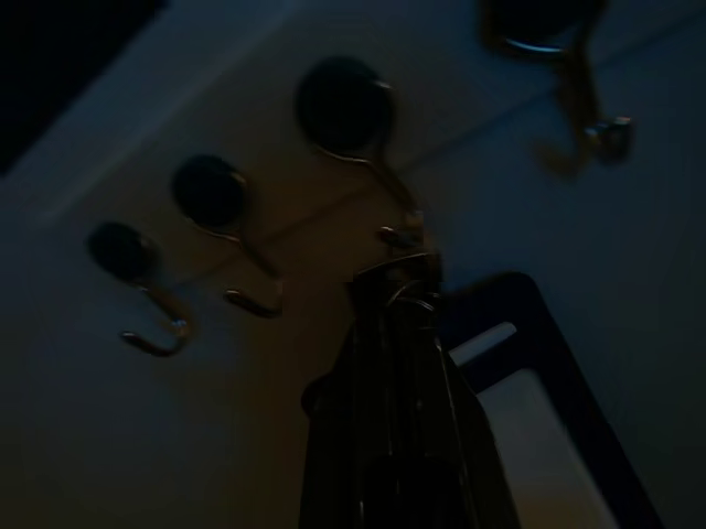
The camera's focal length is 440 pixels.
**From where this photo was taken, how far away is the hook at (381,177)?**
102 millimeters.

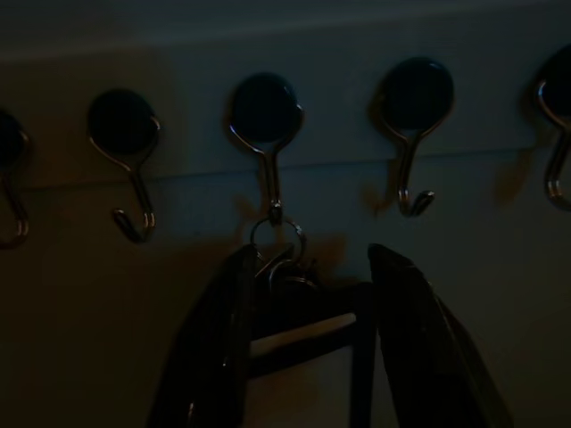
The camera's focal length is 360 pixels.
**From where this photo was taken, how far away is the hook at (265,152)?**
110 millimeters.

